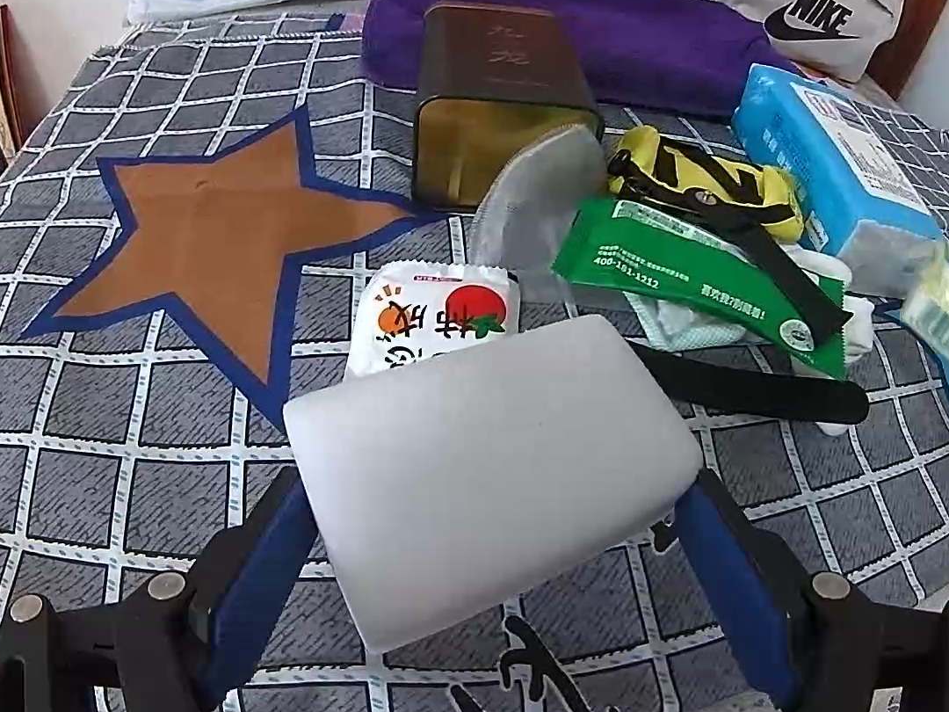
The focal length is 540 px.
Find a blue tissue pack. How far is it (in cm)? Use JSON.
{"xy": [829, 163], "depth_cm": 24.4}
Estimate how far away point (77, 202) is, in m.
0.212
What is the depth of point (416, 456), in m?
0.095
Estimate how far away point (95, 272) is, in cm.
19.4
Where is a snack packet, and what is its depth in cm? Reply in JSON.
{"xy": [438, 317], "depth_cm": 19.4}
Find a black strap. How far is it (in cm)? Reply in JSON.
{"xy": [759, 399], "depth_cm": 20.0}
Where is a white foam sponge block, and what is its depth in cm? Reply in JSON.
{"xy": [489, 425], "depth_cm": 10.1}
